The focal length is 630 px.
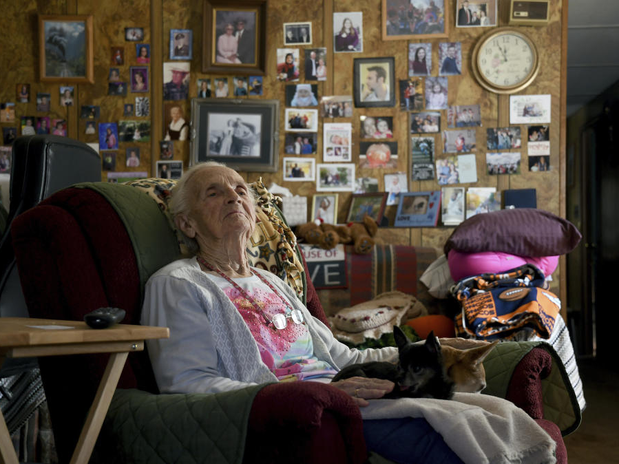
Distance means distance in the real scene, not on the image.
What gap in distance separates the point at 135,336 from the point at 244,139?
290 cm

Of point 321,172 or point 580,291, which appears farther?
point 580,291

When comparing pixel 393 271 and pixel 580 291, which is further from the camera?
pixel 580 291

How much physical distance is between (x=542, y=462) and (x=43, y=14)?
155 inches

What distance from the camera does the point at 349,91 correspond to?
3.94 metres

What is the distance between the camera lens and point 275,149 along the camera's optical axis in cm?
394

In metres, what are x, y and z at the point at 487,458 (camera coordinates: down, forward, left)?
(0.44, 1.22, -0.35)

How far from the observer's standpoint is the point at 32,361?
7.00ft

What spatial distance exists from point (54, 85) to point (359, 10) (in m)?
1.99

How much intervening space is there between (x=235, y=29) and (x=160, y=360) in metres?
2.94

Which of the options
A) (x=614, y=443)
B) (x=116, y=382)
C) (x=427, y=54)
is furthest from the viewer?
(x=427, y=54)

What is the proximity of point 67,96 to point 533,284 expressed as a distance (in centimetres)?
301

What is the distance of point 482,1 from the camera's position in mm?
3885

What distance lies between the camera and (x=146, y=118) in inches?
157

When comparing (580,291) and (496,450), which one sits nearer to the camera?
(496,450)

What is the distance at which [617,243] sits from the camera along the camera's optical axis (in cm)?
586

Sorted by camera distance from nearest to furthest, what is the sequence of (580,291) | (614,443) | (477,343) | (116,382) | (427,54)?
(116,382)
(477,343)
(614,443)
(427,54)
(580,291)

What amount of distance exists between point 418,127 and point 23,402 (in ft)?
8.80

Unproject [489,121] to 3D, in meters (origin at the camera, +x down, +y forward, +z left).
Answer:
(-0.68, 3.88, -1.11)

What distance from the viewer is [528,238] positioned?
319 centimetres

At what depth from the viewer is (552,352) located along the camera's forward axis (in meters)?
1.76

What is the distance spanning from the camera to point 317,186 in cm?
395

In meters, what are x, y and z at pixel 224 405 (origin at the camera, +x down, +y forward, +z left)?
(0.33, 1.21, 0.16)
